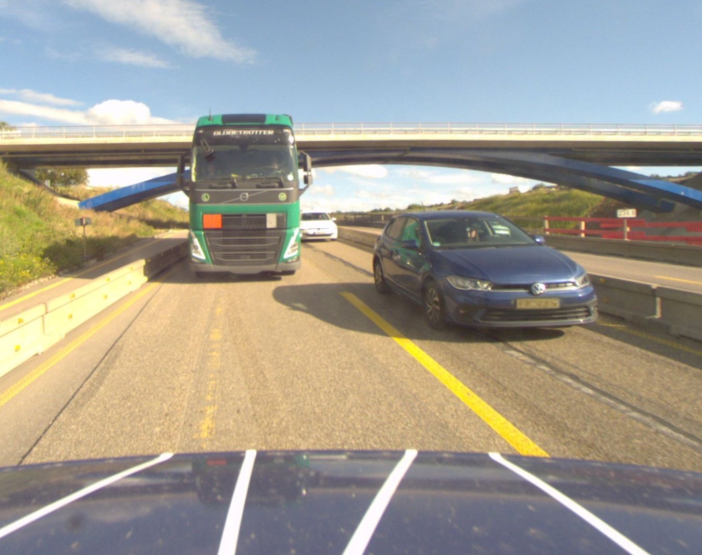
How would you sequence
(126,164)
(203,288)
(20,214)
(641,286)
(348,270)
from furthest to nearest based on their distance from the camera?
(126,164)
(20,214)
(348,270)
(641,286)
(203,288)

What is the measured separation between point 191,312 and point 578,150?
47.0m

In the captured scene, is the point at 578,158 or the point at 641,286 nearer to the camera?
the point at 641,286

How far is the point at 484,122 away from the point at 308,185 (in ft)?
117

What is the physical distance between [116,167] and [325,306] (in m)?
43.7

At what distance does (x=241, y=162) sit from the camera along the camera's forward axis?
1091cm

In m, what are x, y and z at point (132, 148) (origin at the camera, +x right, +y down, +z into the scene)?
(-18.82, -10.89, 37.01)

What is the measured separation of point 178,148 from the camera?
125ft

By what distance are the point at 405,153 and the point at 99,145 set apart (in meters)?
26.9

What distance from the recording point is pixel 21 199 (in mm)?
21088

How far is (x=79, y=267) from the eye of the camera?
1212cm

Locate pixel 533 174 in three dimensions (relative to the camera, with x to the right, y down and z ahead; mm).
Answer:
(17783, -10658, 51847)

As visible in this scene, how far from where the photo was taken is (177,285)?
10264 millimetres

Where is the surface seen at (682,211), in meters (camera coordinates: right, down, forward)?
(32.49, -7.12, 55.50)

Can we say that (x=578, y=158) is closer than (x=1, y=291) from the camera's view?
No

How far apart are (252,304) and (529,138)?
40.3 metres

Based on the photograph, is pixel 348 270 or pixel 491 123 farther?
pixel 491 123

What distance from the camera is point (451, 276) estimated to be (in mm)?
6624

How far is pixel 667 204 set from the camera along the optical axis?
5529 cm

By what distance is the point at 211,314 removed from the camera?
756 cm

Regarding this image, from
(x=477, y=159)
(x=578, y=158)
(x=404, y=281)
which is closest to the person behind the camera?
(x=404, y=281)

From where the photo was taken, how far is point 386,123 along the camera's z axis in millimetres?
40018

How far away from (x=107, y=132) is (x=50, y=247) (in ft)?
92.4
